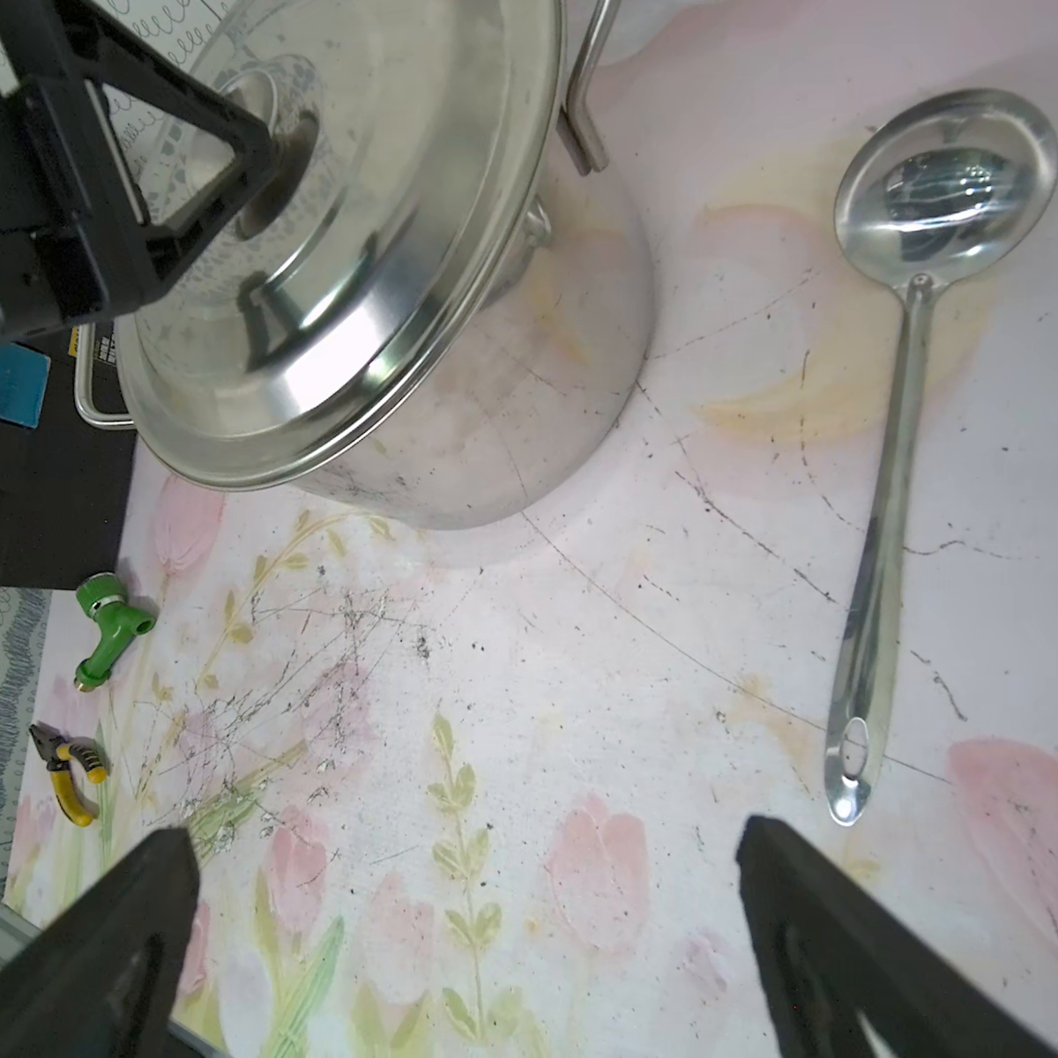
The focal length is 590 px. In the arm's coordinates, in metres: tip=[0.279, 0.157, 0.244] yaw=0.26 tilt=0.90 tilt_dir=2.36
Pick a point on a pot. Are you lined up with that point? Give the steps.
Pot: pixel (394, 343)
Going straight down, the gripper lands at: (722, 753)
Gap right in the picture ~ -0.065 m
Gap up in the picture ~ 0.135 m
Picture right, in the arm's axes = (cos(yaw), sin(yaw)) = (cos(0.26), sin(0.26)) = (0.966, 0.257)
Picture up, in the arm's axes = (-sin(yaw), cos(yaw)) = (-0.257, 0.966)
Move = gap right * picture right + gap up * picture up = -0.065 * (0.966, 0.257) + 0.135 * (-0.257, 0.966) = (-0.097, 0.114) m
Goal = tip + move = (0.279, 0.157) + (-0.097, 0.114) = (0.182, 0.271) m
Length of the move = sqrt((-0.097)**2 + 0.114**2) = 0.150 m
Lined up (within 0.02 m)? 0.150 >= 0.02, so no
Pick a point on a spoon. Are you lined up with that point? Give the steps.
Spoon: pixel (947, 185)
Going straight down, the gripper lands at: (722, 753)
Gap right in the picture ~ 0.116 m
Gap up in the picture ~ 0.211 m
Picture right, in the arm's axes = (cos(yaw), sin(yaw)) = (cos(0.26), sin(0.26)) = (0.966, 0.257)
Picture up, in the arm's axes = (-sin(yaw), cos(yaw)) = (-0.257, 0.966)
Move = gap right * picture right + gap up * picture up = 0.116 * (0.966, 0.257) + 0.211 * (-0.257, 0.966) = (0.058, 0.234) m
Goal = tip + move = (0.279, 0.157) + (0.058, 0.234) = (0.337, 0.391) m
Length of the move = sqrt(0.058**2 + 0.234**2) = 0.241 m
Lined up (within 0.02 m)? 0.241 >= 0.02, so no
